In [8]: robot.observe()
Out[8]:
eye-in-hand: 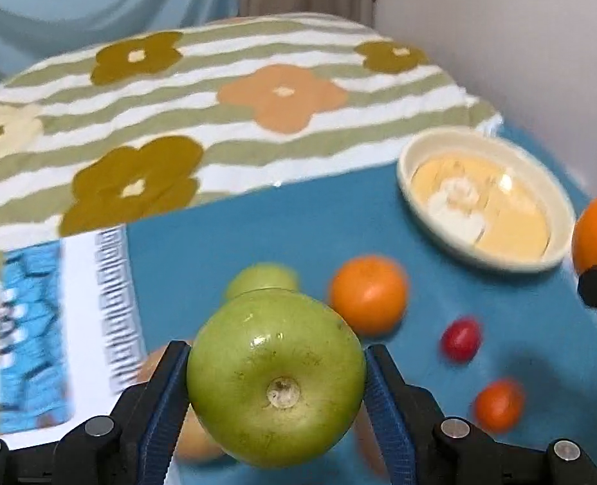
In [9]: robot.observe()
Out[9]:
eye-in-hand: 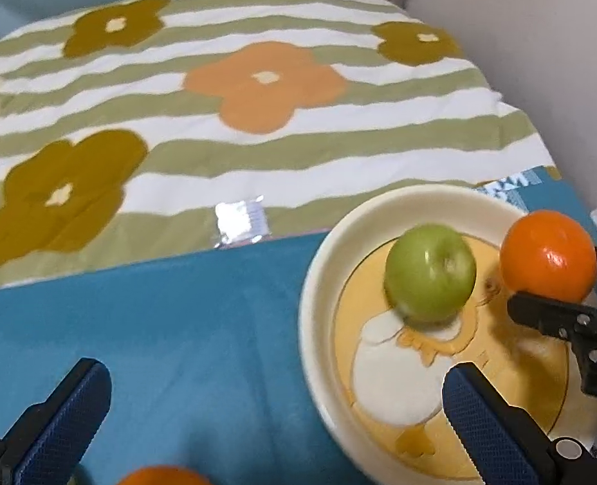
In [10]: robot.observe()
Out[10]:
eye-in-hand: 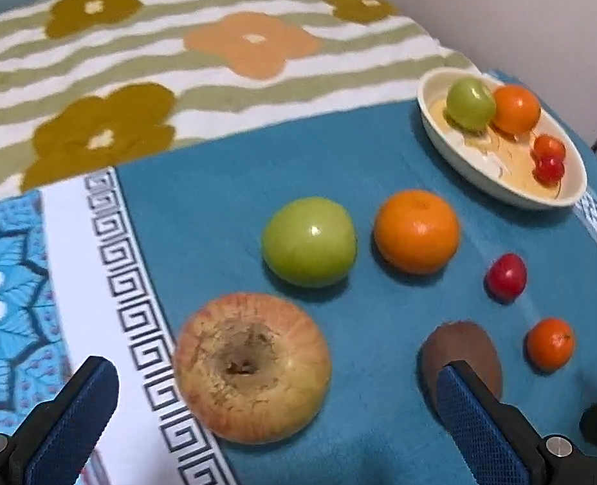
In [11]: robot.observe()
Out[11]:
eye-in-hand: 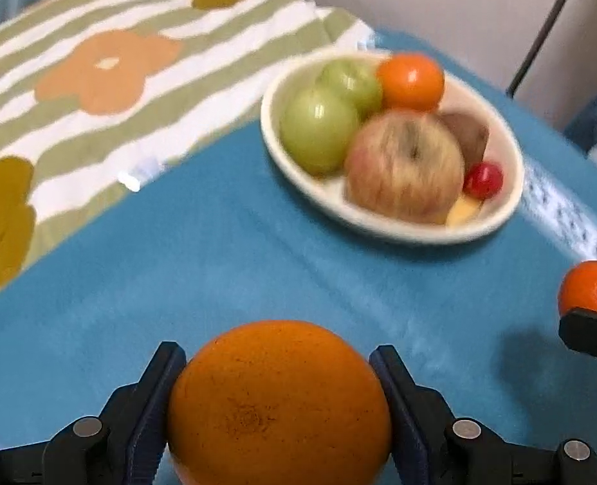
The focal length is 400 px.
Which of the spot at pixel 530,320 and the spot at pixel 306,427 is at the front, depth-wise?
The spot at pixel 306,427.

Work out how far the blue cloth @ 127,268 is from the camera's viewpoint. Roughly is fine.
About 23 cm from the camera.

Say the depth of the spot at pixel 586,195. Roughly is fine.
30 cm from the camera.

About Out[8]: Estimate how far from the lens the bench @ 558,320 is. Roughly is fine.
Close to 30 cm.

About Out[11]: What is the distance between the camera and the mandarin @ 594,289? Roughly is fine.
About 13 cm from the camera.

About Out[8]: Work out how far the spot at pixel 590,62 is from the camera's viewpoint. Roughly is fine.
Roughly 68 cm.

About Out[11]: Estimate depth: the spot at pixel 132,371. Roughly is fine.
About 19 cm.

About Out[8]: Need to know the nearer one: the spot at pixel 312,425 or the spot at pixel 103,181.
I'd say the spot at pixel 312,425.

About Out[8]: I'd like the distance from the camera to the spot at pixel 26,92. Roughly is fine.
Close to 84 cm.

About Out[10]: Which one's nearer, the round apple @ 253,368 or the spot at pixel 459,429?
The spot at pixel 459,429, by the look of it.

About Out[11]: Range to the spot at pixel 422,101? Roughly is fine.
I'd estimate 28 cm.

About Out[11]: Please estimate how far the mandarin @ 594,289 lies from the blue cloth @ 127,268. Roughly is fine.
It comes to 25 cm.

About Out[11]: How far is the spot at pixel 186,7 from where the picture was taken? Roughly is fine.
Around 77 cm.

